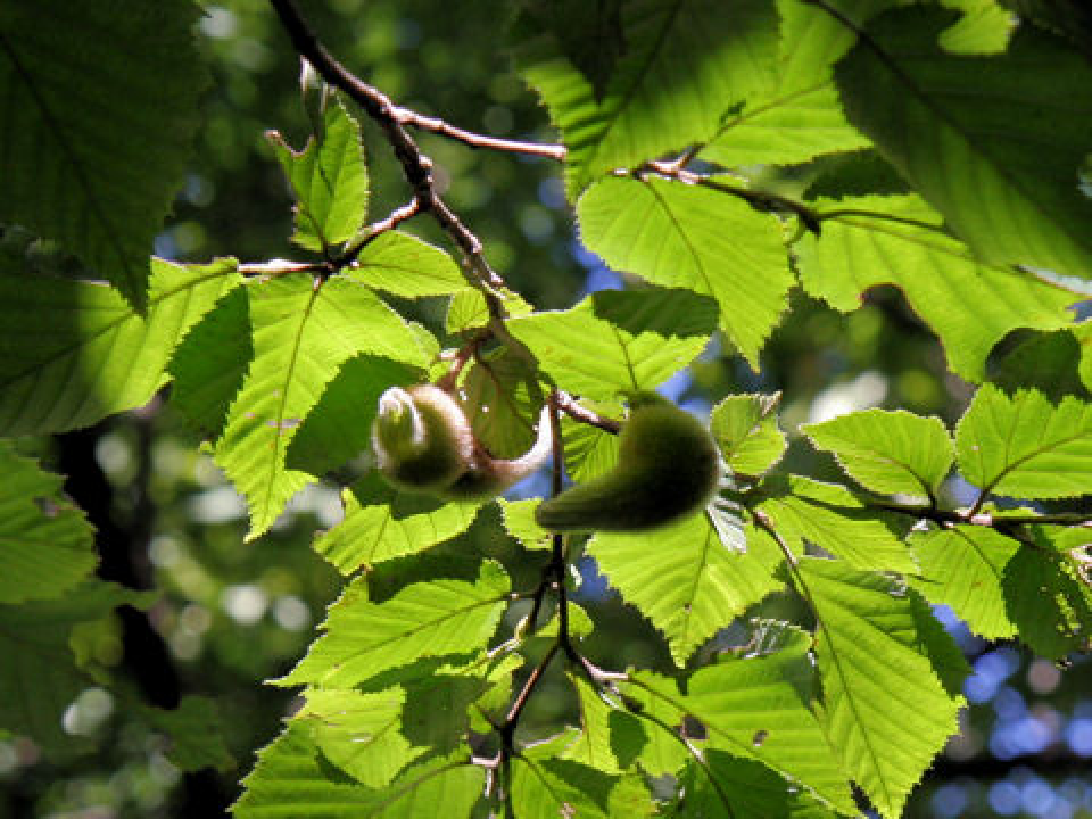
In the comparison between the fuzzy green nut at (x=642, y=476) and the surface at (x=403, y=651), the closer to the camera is the fuzzy green nut at (x=642, y=476).
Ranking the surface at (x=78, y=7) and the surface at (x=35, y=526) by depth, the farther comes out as the surface at (x=35, y=526).
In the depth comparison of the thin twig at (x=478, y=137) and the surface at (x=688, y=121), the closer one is the surface at (x=688, y=121).
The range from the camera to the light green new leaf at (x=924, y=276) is 374 mm.
